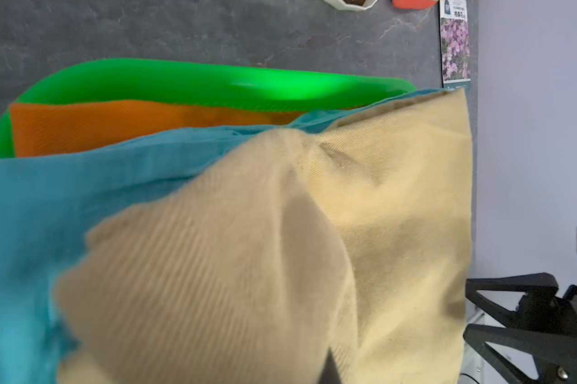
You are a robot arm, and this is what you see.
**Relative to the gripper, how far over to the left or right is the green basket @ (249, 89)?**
Left: 19 millimetres.

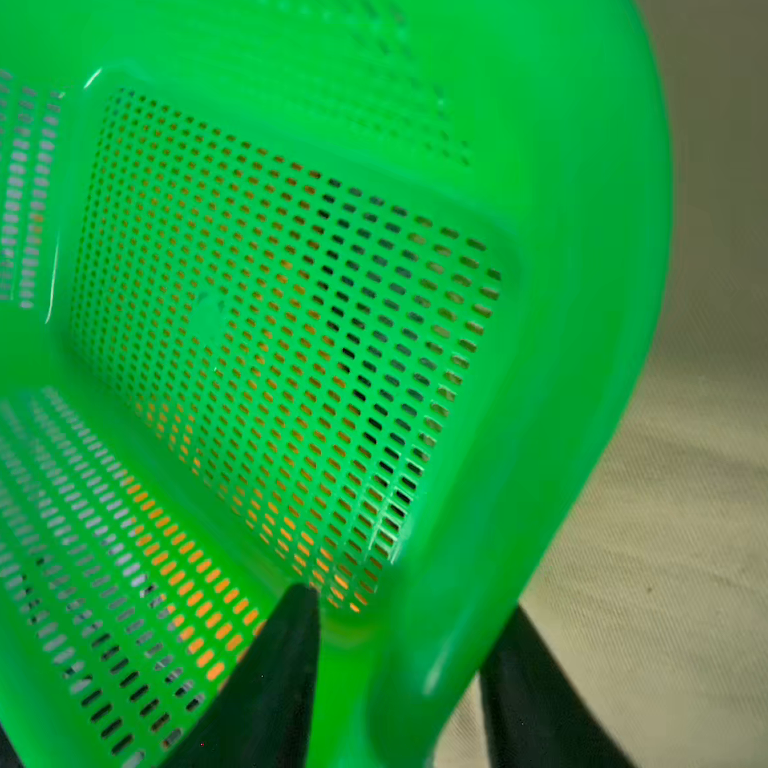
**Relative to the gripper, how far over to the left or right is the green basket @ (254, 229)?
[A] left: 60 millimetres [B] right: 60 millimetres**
[A] left: 60 millimetres

